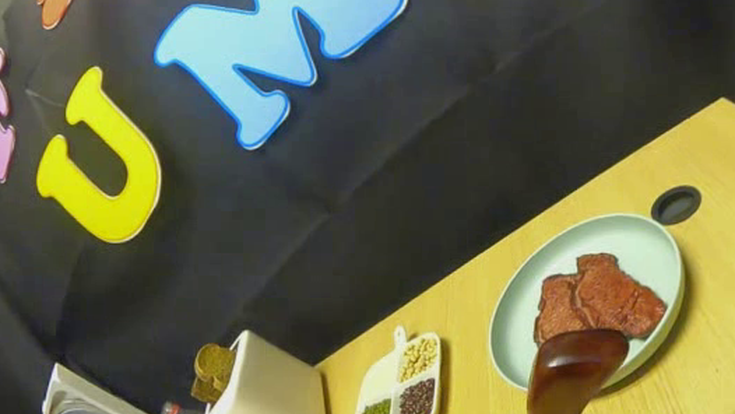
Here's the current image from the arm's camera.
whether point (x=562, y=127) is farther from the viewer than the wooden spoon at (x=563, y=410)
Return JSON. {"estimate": true}
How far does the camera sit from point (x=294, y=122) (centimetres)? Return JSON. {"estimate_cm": 68.5}
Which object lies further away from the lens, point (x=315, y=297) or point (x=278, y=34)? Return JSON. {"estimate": "point (x=315, y=297)"}
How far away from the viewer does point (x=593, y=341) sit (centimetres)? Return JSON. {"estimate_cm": 10.0}
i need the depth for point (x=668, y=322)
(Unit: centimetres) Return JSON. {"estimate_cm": 24.5}
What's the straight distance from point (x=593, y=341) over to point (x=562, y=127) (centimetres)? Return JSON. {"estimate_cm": 55.1}
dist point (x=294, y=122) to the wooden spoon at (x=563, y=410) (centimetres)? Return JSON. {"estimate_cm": 63.7}
